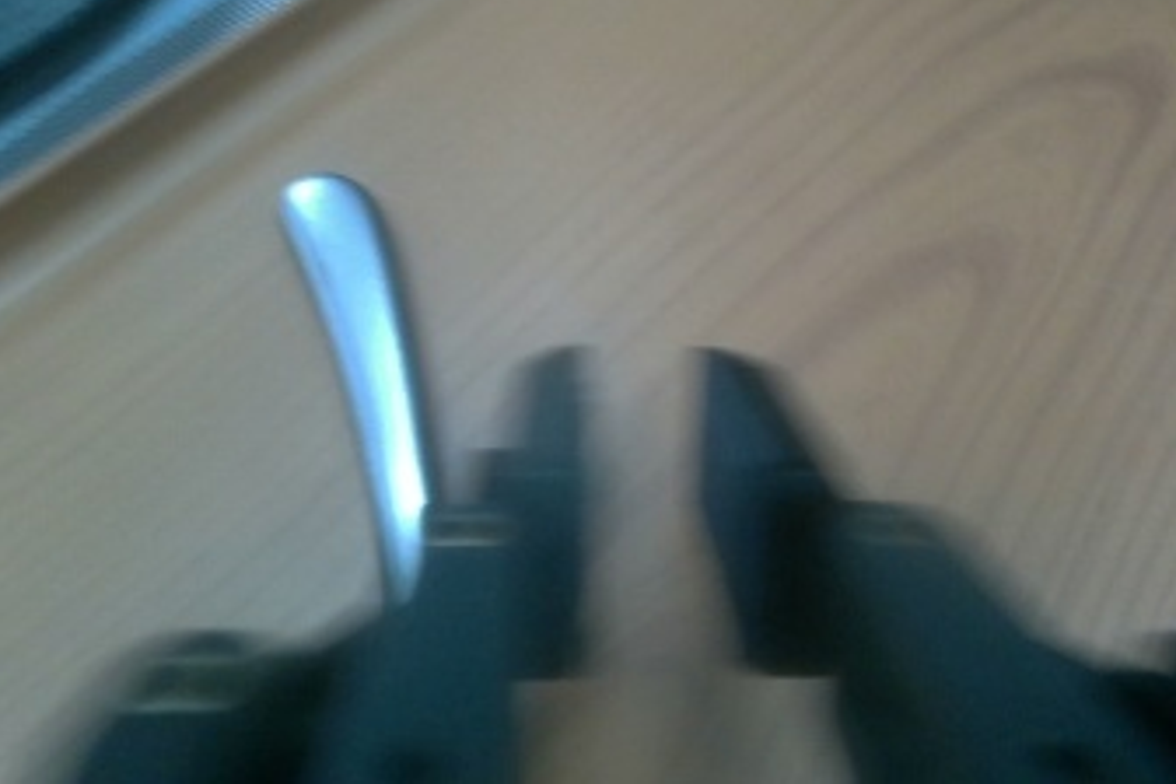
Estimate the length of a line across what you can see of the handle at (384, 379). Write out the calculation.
Physical span ≈ 1.4 cm
Endpoints: (344, 391), (418, 370)
Span in pixels = sqrt((418 - 344)^2 + (391 - 370)^2) = 77 px
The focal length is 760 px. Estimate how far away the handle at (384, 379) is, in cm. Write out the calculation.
Depth = focal length * physical span / span in pixels = 760 * 1.4 / 77 = 13.8 cm
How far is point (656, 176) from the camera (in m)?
0.160
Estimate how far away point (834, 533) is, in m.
0.074
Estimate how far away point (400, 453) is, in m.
0.132
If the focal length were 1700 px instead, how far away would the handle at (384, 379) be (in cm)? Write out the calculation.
Depth = focal length * physical span / span in pixels = 1700 * 1.4 / 77 = 30.9 cm
